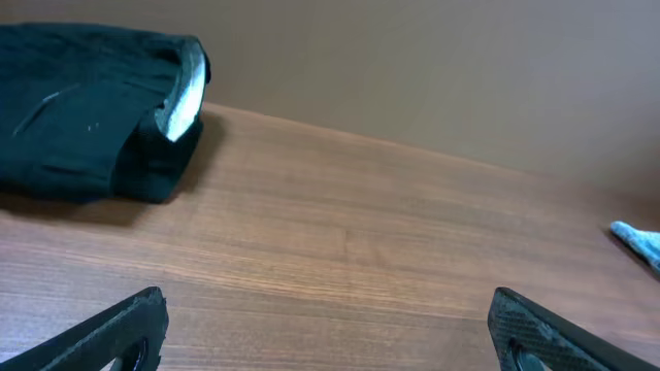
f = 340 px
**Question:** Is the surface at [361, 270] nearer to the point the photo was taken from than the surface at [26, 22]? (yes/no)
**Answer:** Yes.

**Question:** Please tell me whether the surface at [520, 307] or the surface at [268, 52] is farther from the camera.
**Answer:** The surface at [268, 52].

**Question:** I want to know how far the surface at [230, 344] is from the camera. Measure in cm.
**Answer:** 24.3 centimeters.

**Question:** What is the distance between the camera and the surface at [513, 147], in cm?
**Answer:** 65.0 centimeters.

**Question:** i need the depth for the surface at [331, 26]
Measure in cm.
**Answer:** 51.3 centimeters.

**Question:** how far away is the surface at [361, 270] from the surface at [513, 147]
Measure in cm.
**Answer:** 47.7 centimeters.

